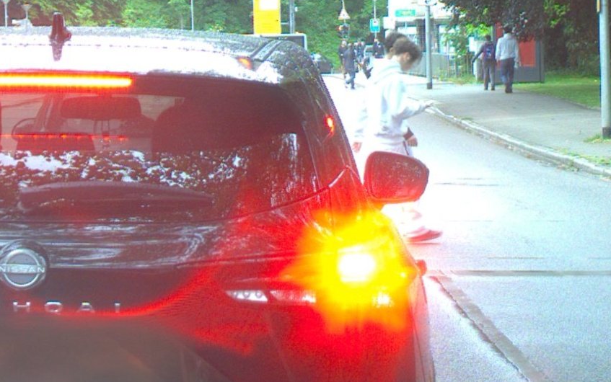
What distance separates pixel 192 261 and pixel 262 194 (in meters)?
0.24

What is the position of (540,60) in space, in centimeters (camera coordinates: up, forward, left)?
(390, 7441, -708)

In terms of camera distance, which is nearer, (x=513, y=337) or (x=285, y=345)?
(x=285, y=345)

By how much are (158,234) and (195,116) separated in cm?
26

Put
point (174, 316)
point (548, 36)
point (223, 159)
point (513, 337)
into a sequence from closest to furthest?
point (174, 316)
point (223, 159)
point (513, 337)
point (548, 36)

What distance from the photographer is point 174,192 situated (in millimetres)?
5103

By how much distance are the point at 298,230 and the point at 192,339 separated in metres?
0.34

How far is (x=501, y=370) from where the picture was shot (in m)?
12.6

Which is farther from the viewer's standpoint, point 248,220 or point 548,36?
point 548,36

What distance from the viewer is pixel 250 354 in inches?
203

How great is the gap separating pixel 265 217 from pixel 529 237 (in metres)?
16.6

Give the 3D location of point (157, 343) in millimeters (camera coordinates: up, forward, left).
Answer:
(-316, 5163, 309)

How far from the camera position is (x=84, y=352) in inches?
202

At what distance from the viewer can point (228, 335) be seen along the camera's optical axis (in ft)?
16.9

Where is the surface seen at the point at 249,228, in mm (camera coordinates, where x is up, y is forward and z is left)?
(-74, 5017, 115)

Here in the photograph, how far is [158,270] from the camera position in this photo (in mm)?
5163

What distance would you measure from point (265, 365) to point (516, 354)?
26.6ft

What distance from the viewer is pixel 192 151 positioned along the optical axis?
512cm

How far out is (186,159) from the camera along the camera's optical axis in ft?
18.0

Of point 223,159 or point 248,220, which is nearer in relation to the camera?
point 248,220

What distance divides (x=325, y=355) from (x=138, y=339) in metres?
0.40

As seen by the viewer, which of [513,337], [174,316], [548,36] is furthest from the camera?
[548,36]

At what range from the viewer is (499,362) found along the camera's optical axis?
1288 cm
